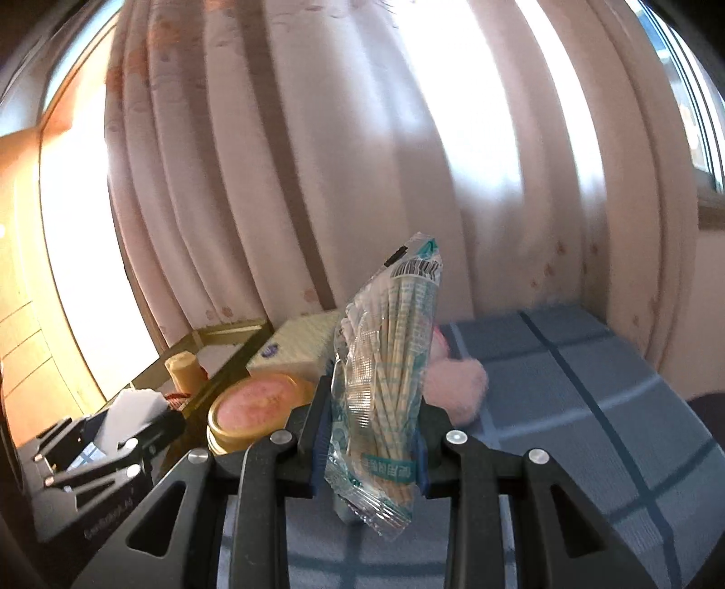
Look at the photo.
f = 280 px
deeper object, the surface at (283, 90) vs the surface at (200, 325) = surface at (200, 325)
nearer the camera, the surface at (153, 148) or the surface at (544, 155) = surface at (544, 155)
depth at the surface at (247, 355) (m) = 0.350
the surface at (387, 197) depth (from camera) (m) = 0.316
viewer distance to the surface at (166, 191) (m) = 0.339
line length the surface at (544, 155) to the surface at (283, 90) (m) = 0.346
